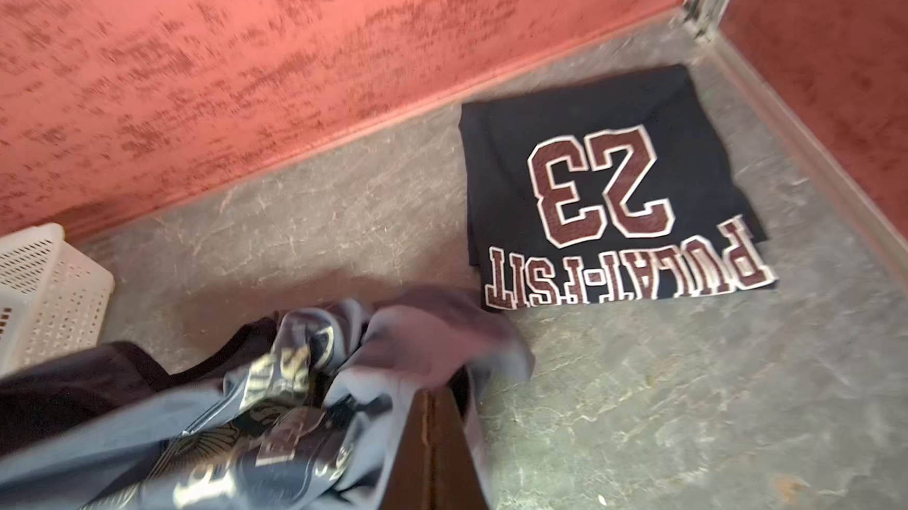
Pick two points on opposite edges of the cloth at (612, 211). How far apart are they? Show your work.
True size ≈ 22.2 cm
Opposite edges: (592, 83), (627, 300)
Apparent size = √((627 - 592)² + (300 - 83)²) = 220 px
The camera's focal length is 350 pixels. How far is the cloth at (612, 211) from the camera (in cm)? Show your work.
Depth = focal length · true size / apparent size = 350 · 22.2 / 220 = 35.3 cm
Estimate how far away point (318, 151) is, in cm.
54.7
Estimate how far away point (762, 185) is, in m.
0.338
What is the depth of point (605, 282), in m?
0.324
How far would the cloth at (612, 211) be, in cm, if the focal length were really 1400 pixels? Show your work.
Depth = focal length · true size / apparent size = 1400 · 22.2 / 220 = 141.3 cm
